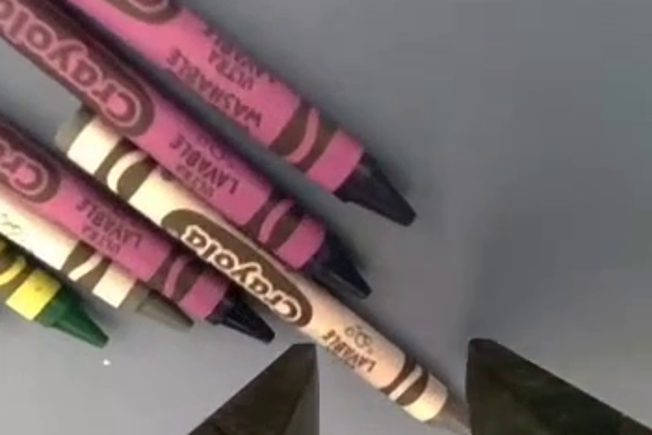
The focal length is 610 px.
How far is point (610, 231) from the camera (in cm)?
9.5
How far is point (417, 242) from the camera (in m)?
0.100
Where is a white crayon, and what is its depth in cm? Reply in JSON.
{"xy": [93, 145], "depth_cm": 9.0}
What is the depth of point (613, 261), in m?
0.098
